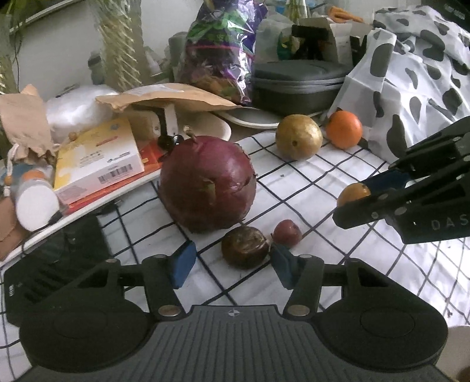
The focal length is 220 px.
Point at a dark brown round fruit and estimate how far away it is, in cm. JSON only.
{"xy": [245, 246], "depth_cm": 15.1}
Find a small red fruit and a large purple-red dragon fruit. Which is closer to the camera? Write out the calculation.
Small red fruit: pixel (288, 232), depth: about 16.1 cm
Large purple-red dragon fruit: pixel (209, 182), depth: about 13.4 cm
Comparison: 13.4 < 16.1
Closer: large purple-red dragon fruit
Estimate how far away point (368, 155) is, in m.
0.257
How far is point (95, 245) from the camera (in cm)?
16.3
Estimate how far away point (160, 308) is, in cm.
6.1
